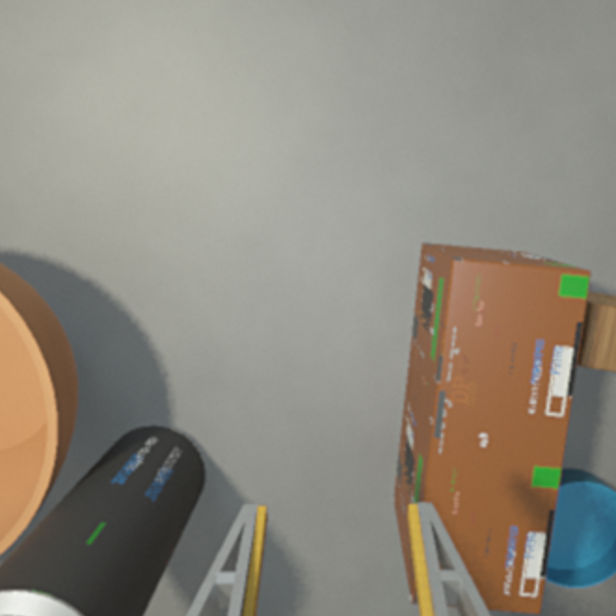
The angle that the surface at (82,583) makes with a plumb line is 0 degrees.
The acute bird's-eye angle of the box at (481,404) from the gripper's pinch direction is 85 degrees.
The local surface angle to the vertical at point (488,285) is 90 degrees.
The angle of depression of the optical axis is 79 degrees.
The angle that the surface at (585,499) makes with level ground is 0 degrees.
